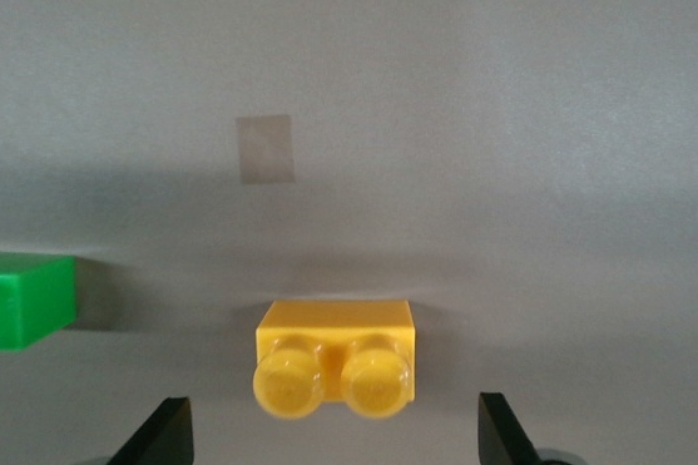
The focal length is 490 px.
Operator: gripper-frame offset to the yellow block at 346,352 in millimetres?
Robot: right 2 millimetres, up 9 millimetres, forward 26 millimetres
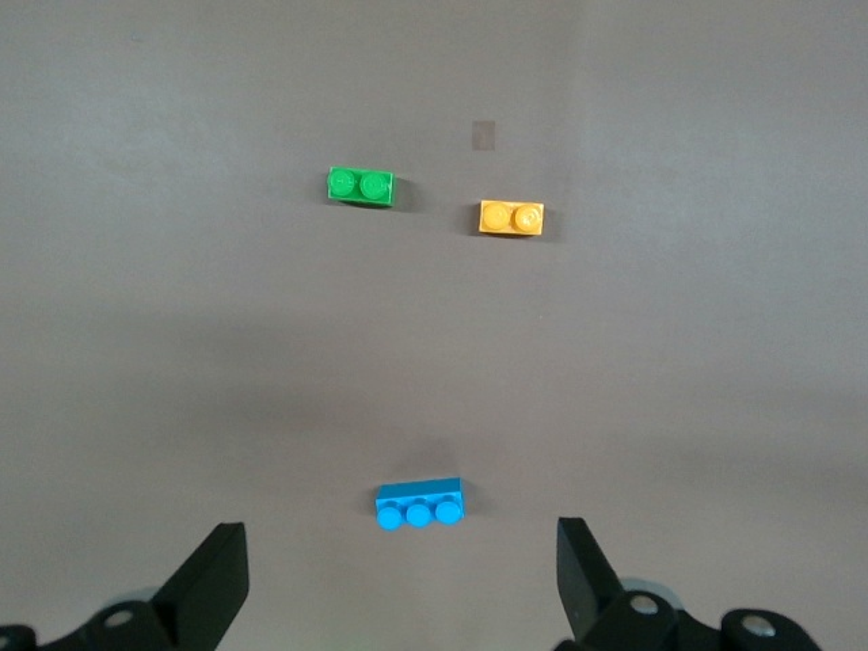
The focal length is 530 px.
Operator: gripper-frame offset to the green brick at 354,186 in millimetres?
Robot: left 72 millimetres, up 173 millimetres, forward 368 millimetres
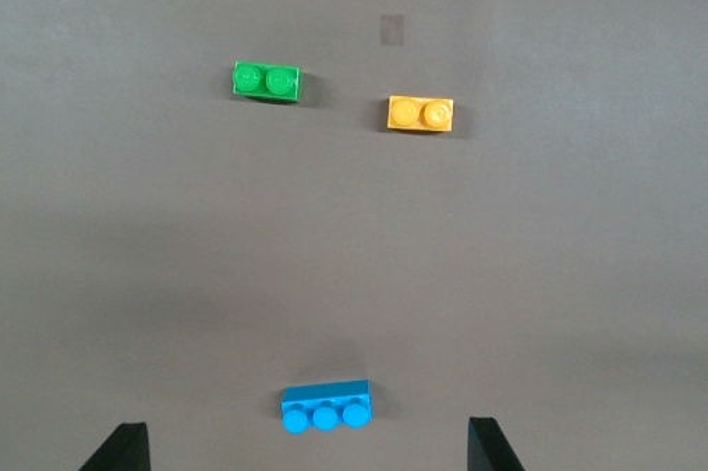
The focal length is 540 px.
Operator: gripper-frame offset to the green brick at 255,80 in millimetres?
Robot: left 76 millimetres, up 170 millimetres, forward 368 millimetres
